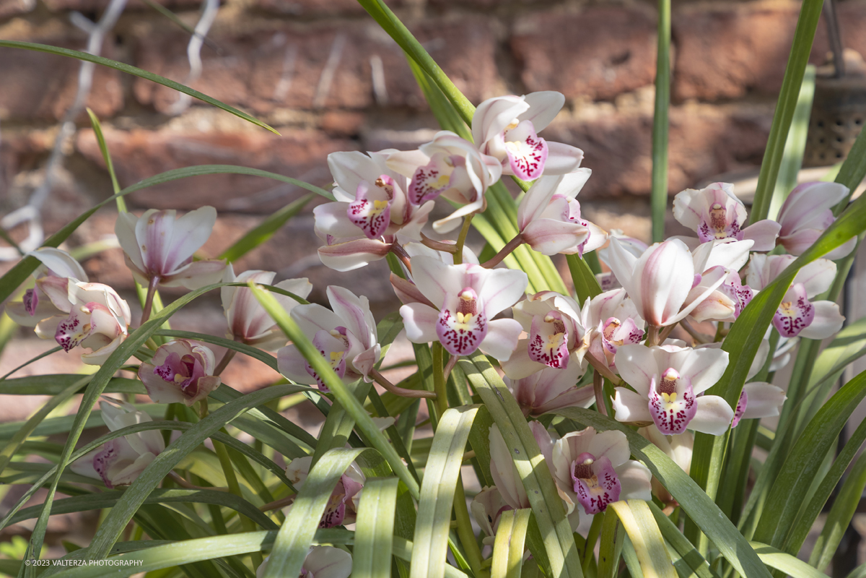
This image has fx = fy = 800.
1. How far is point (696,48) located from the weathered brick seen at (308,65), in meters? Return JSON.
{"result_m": 0.221}
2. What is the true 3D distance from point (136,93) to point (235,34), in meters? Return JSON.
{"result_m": 0.069}
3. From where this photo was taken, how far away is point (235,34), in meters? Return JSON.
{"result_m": 0.466}
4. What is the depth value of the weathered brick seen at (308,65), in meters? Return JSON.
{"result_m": 0.466}
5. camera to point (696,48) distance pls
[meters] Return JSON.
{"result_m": 0.446}
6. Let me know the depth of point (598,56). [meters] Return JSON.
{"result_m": 0.453}
